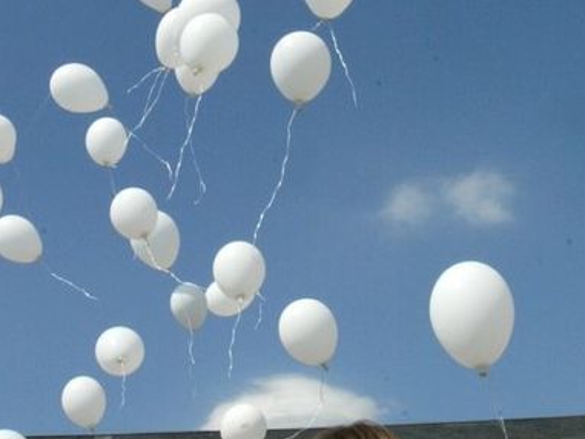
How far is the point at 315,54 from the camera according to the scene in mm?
6853

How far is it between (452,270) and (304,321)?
1946 millimetres

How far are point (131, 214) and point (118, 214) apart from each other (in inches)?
3.6

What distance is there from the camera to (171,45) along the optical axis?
7349mm

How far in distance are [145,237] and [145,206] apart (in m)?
0.24

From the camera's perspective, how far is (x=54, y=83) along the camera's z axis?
7866 mm

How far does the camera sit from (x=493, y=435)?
18.9m

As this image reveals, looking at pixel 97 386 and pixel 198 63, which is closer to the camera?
pixel 198 63

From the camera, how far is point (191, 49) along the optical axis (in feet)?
22.5

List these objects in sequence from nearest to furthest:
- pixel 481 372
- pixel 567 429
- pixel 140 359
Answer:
pixel 481 372, pixel 140 359, pixel 567 429

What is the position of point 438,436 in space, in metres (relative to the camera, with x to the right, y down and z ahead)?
(2.46, 3.67, 18.62)

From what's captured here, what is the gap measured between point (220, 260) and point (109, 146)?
1.14m

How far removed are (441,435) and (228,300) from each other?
11.5m

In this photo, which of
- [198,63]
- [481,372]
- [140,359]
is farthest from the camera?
[140,359]

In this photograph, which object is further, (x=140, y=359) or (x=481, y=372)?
(x=140, y=359)

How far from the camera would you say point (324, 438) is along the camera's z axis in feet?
7.64

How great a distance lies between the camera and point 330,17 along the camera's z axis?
6809 mm

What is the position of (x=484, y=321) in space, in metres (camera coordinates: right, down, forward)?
(0.92, 0.49, 5.28)

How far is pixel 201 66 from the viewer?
22.6 ft

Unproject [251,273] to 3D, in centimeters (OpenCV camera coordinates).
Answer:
(-29, 38, 770)

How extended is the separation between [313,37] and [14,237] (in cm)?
274

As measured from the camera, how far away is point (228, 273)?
7660mm

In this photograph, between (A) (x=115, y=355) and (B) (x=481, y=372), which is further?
(A) (x=115, y=355)
